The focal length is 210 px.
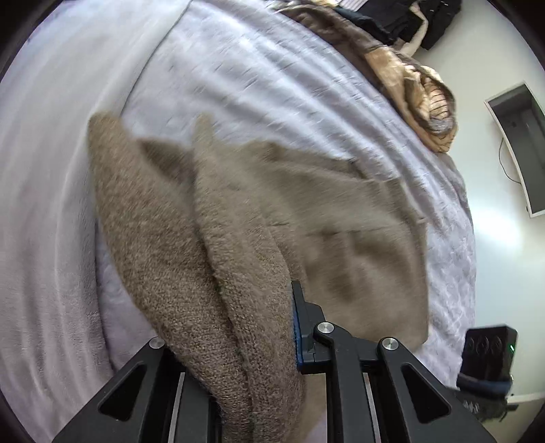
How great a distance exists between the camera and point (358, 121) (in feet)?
0.922

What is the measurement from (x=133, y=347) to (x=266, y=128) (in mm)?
269

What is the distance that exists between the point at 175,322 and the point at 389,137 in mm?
388

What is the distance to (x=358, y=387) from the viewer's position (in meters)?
0.046

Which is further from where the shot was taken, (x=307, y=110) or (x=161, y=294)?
(x=307, y=110)

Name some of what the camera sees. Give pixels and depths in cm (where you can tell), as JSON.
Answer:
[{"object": "dark mirror-like panel", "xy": [521, 146]}, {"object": "white floor", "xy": [503, 258]}, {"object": "pale lavender quilted bedspread", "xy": [266, 78], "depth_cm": 24.0}]

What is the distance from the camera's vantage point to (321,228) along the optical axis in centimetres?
22.3

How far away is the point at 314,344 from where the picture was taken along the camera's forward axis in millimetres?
72

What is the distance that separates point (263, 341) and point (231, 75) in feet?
0.976

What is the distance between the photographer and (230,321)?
0.227 feet

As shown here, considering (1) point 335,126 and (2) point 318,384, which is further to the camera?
(1) point 335,126

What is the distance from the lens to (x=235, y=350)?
64 mm

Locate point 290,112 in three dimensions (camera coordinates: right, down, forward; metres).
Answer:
(0.022, -0.157, 0.242)

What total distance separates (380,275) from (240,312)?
237 millimetres

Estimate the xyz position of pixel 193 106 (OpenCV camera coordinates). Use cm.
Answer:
(-8.9, -14.1, 19.2)

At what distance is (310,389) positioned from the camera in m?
0.148

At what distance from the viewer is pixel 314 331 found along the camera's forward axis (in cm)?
7.6

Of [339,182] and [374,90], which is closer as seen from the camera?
[339,182]
